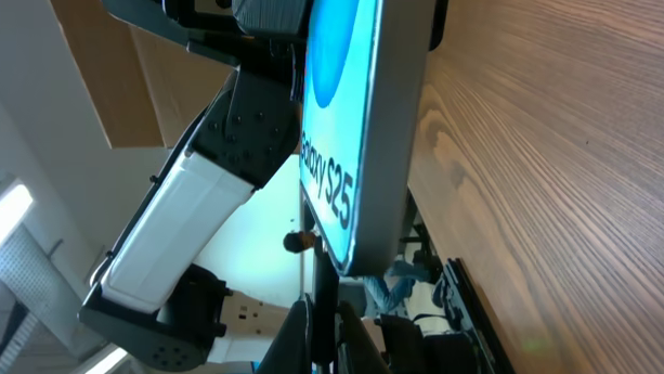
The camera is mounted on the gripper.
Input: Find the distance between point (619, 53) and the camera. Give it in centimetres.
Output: 27.7 centimetres.
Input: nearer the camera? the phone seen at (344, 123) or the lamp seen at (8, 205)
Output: The closer one is the phone.
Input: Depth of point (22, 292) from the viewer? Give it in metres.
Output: That's 2.089 metres.
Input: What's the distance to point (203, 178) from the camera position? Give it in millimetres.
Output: I'd estimate 244 millimetres.
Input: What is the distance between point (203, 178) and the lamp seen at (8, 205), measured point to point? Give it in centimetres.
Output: 216.2 centimetres or so.
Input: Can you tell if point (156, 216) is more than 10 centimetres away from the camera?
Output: yes
